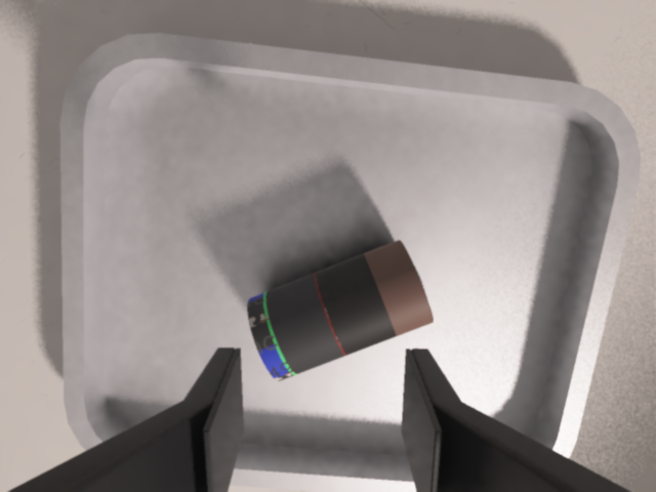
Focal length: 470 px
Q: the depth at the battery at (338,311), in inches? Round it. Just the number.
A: 6
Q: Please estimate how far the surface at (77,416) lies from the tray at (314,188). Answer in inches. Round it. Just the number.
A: 5
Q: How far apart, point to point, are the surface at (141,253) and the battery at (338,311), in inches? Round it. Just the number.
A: 3
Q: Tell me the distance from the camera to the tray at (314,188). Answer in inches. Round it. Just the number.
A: 7
